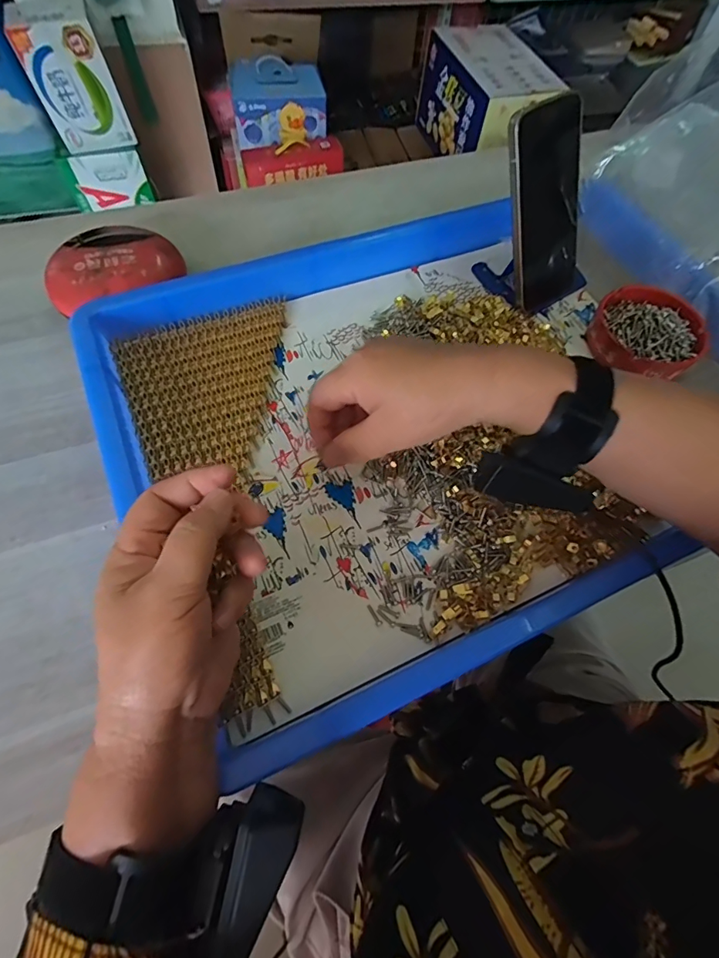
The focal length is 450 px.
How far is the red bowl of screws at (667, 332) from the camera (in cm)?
41.3
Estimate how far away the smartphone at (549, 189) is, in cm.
40.0
